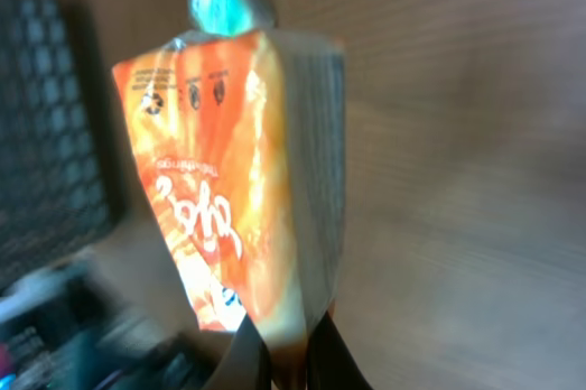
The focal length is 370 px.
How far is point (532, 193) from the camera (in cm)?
20.1
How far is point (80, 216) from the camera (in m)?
0.51
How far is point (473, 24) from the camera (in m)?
0.20
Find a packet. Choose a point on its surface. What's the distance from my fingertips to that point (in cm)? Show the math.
Where the fingertips would meet: pixel (298, 325), depth ≈ 9.5 cm
Packet: pixel (233, 104), depth ≈ 6.2 cm
Forward = object depth - fingertip depth = 6.2 - 9.5 = -3.3 cm
Right of the fingertips ≈ -1.1 cm
Down from the fingertips ≈ -5.0 cm
Total distance = sqrt(forward^2 + right^2 + down^2) = sqrt((-3.3)^2 + (-1.1)^2 + (-5.0)^2) = 6.1 cm
